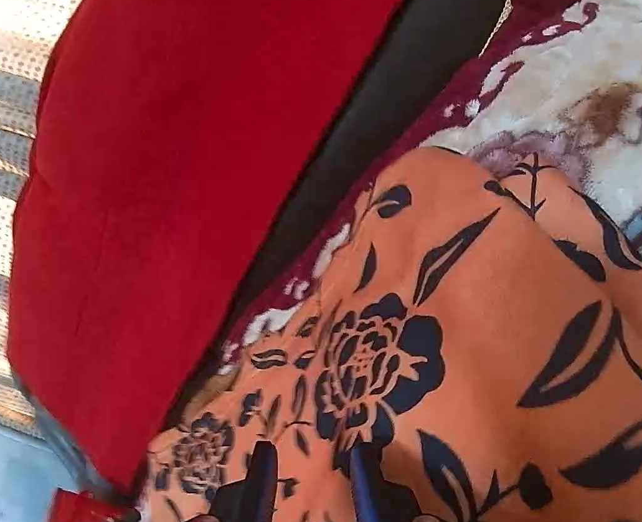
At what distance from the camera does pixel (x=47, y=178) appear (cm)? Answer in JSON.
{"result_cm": 53.7}
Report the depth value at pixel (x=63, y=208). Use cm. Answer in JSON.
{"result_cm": 53.6}
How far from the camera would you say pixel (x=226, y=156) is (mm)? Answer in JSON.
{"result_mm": 419}
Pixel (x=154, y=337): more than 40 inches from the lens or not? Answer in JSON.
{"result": false}
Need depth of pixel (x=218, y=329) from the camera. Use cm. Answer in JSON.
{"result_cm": 49.2}
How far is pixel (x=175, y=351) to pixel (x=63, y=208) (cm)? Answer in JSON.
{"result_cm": 31.6}
